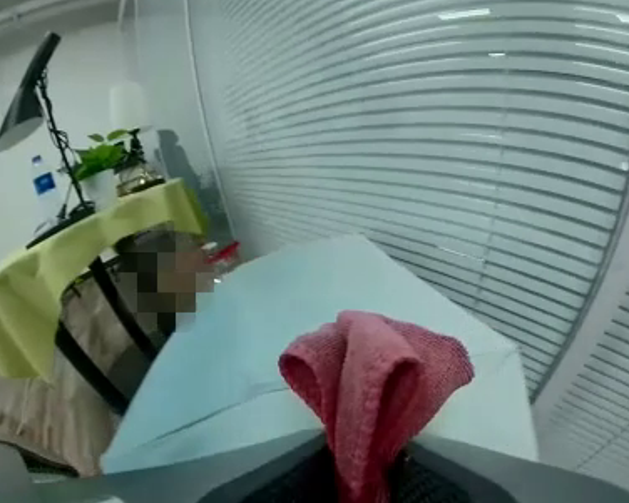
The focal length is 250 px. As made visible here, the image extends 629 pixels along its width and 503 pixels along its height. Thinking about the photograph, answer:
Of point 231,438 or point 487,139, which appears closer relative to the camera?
point 231,438

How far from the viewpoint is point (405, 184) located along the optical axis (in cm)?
42.0

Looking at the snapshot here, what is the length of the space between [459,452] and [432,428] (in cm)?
10.3

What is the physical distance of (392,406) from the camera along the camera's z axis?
70mm

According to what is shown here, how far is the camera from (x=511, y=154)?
27.5cm

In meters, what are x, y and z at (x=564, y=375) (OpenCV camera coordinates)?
(0.399, 0.187, 0.252)

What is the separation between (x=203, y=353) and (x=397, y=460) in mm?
267

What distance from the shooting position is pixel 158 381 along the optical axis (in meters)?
0.31

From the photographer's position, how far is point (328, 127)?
51.4 centimetres

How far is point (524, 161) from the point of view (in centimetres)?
26.3

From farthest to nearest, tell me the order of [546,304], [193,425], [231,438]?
[546,304], [193,425], [231,438]

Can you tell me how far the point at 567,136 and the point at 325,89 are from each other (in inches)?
16.87

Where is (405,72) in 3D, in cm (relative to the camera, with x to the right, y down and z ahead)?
(12.9, -28.7, 35.0)

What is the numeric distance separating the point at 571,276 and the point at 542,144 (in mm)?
184

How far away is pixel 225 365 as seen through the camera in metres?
0.24

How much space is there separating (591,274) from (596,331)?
3.61 inches

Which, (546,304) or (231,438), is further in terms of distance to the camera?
(546,304)

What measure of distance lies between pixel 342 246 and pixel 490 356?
27.6 cm

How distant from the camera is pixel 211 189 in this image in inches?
48.62

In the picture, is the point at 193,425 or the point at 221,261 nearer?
the point at 193,425

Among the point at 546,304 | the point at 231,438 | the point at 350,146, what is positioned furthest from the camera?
the point at 350,146

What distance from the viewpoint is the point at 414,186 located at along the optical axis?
40.9cm

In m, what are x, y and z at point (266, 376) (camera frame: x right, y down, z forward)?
(-0.044, 0.105, 0.199)
